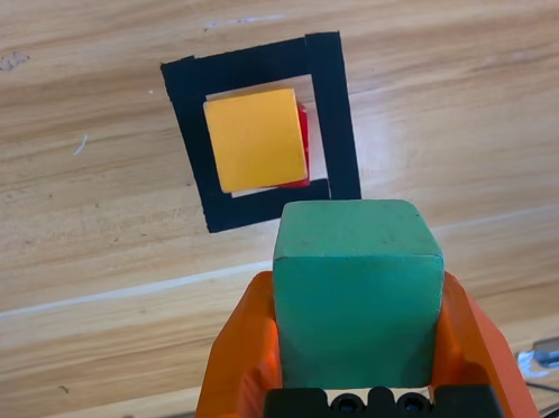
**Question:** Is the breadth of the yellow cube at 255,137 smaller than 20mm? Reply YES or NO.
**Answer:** NO

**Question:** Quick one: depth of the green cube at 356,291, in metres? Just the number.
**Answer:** 0.108

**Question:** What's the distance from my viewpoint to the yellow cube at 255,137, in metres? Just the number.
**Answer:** 0.187

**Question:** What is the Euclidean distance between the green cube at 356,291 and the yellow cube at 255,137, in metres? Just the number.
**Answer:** 0.106

